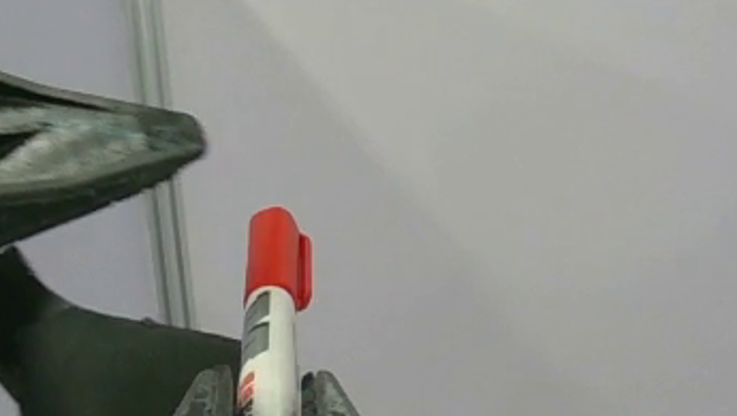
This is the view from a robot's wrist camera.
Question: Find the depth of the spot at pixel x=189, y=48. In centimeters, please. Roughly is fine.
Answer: roughly 105 cm

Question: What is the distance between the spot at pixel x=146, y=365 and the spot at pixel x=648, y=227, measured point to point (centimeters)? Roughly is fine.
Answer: roughly 59 cm

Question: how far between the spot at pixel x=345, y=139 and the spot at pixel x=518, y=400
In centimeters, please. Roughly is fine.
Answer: roughly 30 cm

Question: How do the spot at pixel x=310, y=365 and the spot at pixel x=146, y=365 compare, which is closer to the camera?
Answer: the spot at pixel x=146, y=365

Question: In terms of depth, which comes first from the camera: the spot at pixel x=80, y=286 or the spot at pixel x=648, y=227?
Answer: the spot at pixel x=648, y=227

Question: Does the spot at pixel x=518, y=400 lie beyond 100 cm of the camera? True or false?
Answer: false

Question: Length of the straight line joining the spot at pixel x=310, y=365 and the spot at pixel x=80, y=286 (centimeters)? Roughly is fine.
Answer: roughly 26 cm

